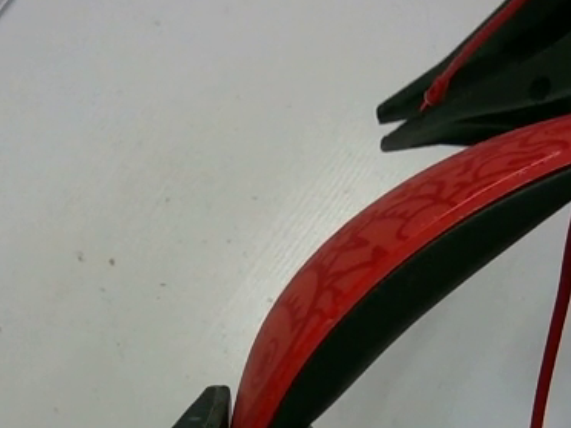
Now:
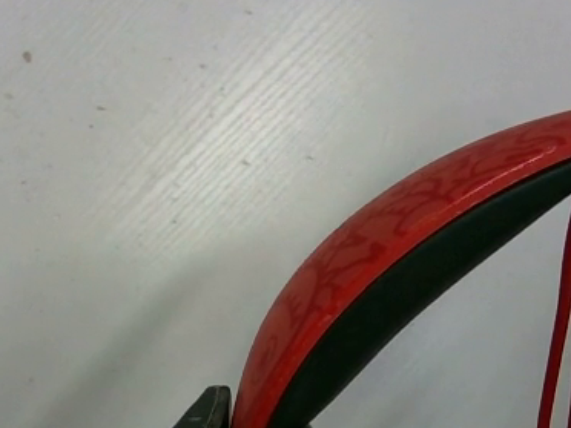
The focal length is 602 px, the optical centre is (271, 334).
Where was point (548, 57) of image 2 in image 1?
hidden
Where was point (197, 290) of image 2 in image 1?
hidden
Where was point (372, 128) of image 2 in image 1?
hidden
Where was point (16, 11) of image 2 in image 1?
[101, 236]
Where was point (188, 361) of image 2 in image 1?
out of view
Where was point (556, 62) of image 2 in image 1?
hidden
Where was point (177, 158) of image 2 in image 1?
[220, 307]
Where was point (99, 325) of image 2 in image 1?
out of view
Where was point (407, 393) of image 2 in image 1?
out of view
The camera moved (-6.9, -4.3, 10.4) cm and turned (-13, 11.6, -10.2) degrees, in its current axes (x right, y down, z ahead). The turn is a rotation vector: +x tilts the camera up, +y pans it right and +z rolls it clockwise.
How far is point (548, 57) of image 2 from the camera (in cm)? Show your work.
Same point in image 1: hidden, so can't triangulate
Depth ~ 41.1 cm
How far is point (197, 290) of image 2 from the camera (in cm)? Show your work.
Same point in image 1: hidden, so can't triangulate
Depth ~ 37.3 cm
